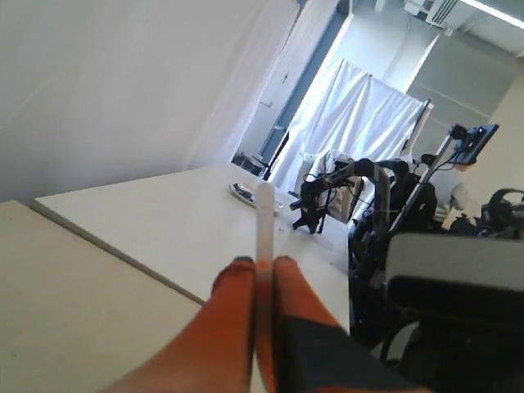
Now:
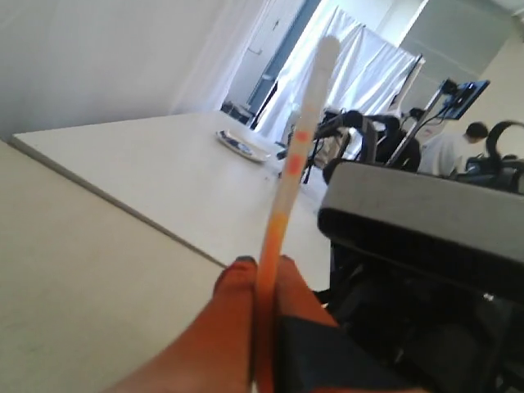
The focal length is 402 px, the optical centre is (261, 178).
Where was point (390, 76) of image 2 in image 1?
[400, 122]
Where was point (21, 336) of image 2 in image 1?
out of view
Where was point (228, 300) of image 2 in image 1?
on the gripper
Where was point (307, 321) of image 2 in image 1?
on the gripper
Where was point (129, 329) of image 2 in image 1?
out of view
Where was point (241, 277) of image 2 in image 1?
on the gripper
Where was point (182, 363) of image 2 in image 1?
on the gripper
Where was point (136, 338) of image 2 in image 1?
out of view
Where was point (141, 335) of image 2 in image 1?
out of view
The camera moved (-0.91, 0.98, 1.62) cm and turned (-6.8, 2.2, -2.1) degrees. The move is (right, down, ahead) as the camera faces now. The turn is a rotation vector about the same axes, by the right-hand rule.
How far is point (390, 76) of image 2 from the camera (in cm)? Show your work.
Same point in image 1: (400, 122)
Lens distortion: small
Without the rotation = (400, 122) rotated by (6.8, -2.2, 2.1) degrees = (389, 78)
Shift in y = 78 - 76 = 2 px, too small to triangulate
Depth ≈ 385.9 cm
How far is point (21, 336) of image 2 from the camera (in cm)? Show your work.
Same point in image 1: out of view, so can't triangulate
Depth ≈ 37.2 cm
